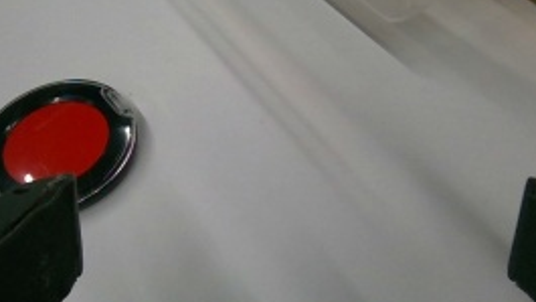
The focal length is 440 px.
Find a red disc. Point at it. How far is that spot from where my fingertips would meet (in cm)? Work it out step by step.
Where the fingertips would meet: pixel (284, 179), depth ≈ 11.2 cm
Red disc: pixel (55, 144), depth ≈ 16.6 cm
Forward = object depth − fingertip depth = 16.6 − 11.2 = 5.4 cm
Right of the fingertips ≈ -8.2 cm
Down from the fingertips ≈ -1.0 cm
Straight-line distance = √(forward² + right² + down²) = √(5.4² + (-8.2)² + (-1.0)²) = 9.9 cm
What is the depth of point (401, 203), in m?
0.154
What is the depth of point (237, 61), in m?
0.197
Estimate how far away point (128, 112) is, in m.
0.173
